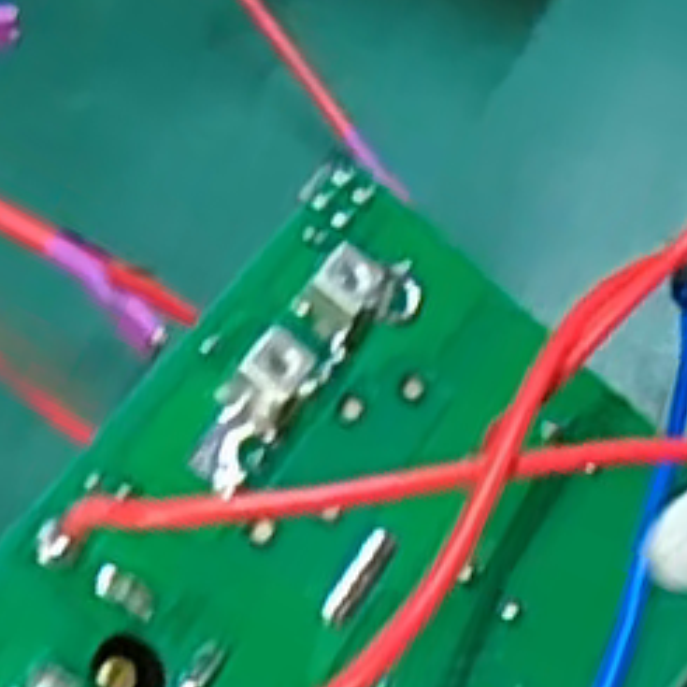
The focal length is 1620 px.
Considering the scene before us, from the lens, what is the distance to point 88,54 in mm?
443

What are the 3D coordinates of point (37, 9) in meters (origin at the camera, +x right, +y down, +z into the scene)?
(-0.084, -0.092, 0.448)

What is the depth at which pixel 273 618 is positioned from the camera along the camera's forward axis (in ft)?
0.87

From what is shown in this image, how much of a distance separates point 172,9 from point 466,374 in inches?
7.79

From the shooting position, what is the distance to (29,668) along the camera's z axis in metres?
0.24

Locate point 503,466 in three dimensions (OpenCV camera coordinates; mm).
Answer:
(25, 19, 255)

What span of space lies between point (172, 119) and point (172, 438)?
18.1 centimetres

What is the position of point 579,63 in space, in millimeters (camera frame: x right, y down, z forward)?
(69, -82, 467)

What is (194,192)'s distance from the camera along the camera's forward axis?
42.2 centimetres

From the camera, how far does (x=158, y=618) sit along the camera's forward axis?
0.26 metres

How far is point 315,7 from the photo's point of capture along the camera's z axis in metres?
0.46

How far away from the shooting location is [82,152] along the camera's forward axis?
42.3 cm

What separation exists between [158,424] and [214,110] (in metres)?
0.18

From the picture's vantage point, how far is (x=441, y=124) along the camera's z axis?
448mm

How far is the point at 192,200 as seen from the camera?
422mm

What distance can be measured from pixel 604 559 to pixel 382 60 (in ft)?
0.67

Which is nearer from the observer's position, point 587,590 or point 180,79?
point 587,590

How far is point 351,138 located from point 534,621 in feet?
0.56

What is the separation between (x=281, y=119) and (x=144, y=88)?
0.124 ft
